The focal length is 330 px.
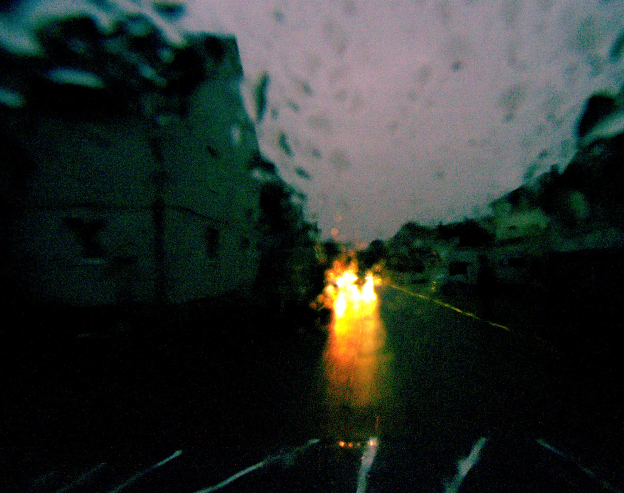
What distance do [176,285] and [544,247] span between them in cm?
1904

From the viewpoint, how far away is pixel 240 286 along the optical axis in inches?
581

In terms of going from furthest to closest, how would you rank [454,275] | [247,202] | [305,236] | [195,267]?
[305,236], [454,275], [247,202], [195,267]

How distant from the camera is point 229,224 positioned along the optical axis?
13709 mm

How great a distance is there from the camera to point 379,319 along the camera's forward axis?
10874mm

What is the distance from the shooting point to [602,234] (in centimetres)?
1041

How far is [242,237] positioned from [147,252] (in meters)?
5.36

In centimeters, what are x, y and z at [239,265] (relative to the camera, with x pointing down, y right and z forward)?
(83, -299, 1475)

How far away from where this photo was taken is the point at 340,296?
22793mm

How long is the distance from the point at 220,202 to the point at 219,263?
2251mm

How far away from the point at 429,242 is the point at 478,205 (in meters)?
17.3

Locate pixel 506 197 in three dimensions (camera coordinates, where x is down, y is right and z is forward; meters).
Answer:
(-5.99, 23.08, 35.86)

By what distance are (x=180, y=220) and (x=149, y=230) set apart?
0.81 m

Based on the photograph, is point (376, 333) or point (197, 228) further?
point (197, 228)

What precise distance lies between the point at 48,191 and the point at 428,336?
10.8m

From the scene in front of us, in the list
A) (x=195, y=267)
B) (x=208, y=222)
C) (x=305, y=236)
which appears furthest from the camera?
(x=305, y=236)

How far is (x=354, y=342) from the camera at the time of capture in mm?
7598

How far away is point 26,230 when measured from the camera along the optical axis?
10452 millimetres

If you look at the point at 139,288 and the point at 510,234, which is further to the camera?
the point at 510,234

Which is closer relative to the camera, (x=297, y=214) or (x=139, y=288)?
(x=139, y=288)

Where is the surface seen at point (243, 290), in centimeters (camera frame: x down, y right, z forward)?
(198, -295, 1513)

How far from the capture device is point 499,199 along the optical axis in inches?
1454

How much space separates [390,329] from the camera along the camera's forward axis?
9.00 metres
